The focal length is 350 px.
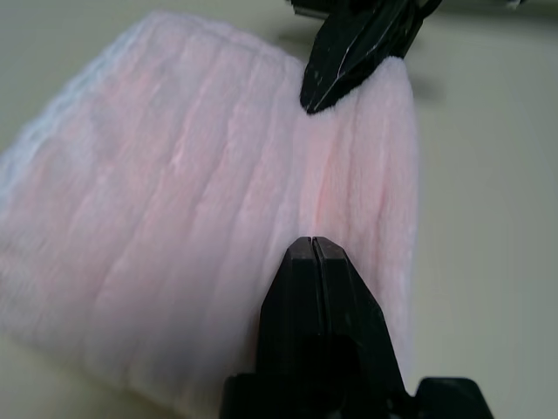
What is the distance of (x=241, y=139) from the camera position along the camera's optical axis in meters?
0.193

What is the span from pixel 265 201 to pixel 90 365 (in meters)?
0.105

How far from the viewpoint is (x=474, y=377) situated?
12.1cm

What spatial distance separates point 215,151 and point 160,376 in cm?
11.1

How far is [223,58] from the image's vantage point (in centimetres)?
22.4

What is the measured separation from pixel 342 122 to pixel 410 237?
8.3 centimetres

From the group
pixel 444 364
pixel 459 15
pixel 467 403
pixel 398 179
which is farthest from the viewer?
pixel 459 15

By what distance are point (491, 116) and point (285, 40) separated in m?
0.140

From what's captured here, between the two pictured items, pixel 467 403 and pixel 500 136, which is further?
pixel 500 136

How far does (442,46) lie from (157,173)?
0.683 feet

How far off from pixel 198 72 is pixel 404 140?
0.132 meters

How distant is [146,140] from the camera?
18.5 centimetres

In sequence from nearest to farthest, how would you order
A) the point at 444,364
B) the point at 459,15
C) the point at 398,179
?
the point at 444,364, the point at 398,179, the point at 459,15

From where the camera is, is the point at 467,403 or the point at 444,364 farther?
the point at 444,364

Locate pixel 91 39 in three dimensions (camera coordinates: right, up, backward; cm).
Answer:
(-13.2, 12.2, -24.1)

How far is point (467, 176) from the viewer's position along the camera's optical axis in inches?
6.78

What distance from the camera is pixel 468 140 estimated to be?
0.186m

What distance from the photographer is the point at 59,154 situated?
0.553ft

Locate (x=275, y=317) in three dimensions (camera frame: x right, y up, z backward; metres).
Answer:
(-0.001, -0.034, -0.114)

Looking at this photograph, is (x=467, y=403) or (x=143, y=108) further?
(x=143, y=108)

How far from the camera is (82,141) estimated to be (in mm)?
175

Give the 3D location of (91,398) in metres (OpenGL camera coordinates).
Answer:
(-0.077, -0.076, -0.141)

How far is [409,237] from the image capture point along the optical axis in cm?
16.8
